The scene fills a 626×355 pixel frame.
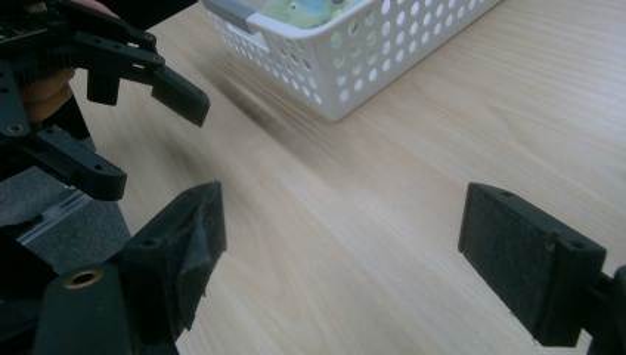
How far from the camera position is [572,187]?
184 mm

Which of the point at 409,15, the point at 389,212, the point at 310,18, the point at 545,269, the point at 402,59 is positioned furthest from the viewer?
the point at 310,18

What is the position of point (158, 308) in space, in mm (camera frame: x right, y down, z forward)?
(-30, 26, 62)

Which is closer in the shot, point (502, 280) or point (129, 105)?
point (502, 280)

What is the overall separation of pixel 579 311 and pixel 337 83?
0.632 ft

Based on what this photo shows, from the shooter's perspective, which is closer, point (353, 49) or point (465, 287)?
point (465, 287)

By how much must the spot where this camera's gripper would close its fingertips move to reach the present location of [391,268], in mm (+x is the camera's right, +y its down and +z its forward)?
(36, 45, 68)

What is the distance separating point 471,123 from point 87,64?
0.255 meters

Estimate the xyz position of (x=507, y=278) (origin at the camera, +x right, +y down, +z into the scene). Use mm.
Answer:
(48, 25, 78)

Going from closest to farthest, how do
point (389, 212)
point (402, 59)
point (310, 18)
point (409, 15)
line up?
point (389, 212) < point (409, 15) < point (402, 59) < point (310, 18)

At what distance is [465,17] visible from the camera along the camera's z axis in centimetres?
27.5

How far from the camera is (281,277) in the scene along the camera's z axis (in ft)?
0.632

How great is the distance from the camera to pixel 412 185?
209 mm

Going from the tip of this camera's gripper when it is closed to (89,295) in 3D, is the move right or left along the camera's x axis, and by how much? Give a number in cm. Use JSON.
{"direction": "left", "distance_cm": 4.7}

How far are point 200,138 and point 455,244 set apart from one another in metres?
0.222

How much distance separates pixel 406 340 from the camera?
15.8cm

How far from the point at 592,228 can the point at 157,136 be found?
33.1 cm

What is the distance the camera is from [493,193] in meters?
0.085

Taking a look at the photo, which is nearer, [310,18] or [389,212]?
[389,212]

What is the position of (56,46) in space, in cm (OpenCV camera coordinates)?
(-14.8, -7.6, 18.5)

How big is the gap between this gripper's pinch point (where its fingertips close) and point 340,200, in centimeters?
10.4

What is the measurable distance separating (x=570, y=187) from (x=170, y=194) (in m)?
0.271

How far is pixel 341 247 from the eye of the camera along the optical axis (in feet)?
0.640

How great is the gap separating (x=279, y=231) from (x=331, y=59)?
11.8 cm

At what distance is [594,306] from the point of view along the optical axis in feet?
0.205

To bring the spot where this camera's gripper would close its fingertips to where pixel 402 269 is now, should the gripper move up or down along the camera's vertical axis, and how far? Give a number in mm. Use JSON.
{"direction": "down", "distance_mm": 45}

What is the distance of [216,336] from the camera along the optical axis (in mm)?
180
